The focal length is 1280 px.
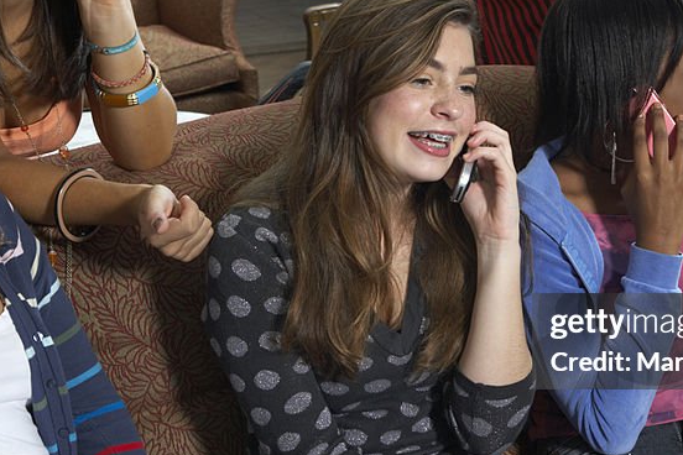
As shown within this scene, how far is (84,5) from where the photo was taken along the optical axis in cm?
164

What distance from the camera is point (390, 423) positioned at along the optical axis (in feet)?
5.09

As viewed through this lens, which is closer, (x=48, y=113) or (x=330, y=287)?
(x=330, y=287)

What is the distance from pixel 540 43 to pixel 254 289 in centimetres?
57

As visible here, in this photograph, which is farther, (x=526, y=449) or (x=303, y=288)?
(x=526, y=449)

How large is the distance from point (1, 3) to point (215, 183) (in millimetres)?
360

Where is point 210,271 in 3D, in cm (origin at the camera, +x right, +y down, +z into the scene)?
(-15, 5, 150)

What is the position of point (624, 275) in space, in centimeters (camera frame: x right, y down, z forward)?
(37, 6, 166)

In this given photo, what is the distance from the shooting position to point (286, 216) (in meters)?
1.52

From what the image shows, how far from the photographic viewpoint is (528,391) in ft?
5.03

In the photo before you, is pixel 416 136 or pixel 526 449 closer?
pixel 416 136

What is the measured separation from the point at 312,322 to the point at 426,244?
0.20 metres

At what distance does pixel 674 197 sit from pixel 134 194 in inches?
25.9

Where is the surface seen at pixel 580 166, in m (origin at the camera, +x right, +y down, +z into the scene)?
(0.33, -0.08, 1.73)

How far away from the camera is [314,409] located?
147 centimetres

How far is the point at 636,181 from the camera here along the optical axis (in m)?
1.61

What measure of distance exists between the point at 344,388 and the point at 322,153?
28cm

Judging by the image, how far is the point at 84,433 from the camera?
1545 mm

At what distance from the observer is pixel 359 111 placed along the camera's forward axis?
1.52 m

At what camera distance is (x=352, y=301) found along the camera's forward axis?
1.50m

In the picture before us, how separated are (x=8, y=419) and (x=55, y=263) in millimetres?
271
